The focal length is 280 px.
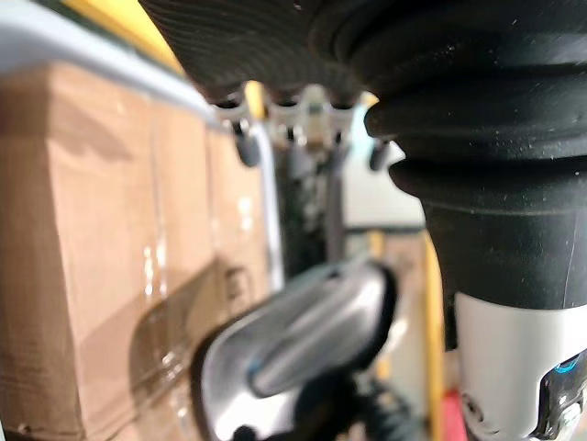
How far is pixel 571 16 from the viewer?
0.144ft

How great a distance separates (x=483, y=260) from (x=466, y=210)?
0.62 inches

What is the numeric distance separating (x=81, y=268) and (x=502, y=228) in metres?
0.21

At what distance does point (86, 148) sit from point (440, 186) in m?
0.20

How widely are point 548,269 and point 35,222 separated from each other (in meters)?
0.23

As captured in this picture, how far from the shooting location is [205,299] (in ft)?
0.94

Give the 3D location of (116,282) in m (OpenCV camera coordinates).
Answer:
(-0.128, 0.036, 0.188)

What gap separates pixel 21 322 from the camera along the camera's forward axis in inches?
6.19

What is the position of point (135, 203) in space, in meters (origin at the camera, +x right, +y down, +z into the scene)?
(-0.126, -0.019, 0.205)

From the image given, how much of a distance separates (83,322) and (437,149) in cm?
20.5

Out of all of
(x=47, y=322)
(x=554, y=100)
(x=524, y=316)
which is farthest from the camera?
(x=47, y=322)

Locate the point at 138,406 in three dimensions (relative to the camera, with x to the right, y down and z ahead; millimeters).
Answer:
(-123, 131, 203)

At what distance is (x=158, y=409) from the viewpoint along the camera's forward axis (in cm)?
22.5

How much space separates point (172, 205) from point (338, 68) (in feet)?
0.68

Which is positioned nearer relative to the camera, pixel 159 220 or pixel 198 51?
pixel 198 51

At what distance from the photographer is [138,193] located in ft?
0.68

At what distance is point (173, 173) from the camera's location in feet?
0.80

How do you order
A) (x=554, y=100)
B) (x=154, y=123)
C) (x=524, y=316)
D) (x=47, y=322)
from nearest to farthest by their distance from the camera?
(x=554, y=100) < (x=524, y=316) < (x=47, y=322) < (x=154, y=123)

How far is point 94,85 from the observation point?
17.8 cm

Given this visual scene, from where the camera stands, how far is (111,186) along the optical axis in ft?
0.61

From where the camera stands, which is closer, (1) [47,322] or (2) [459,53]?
(2) [459,53]

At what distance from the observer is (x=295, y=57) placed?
7.6 cm

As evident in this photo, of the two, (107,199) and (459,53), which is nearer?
(459,53)
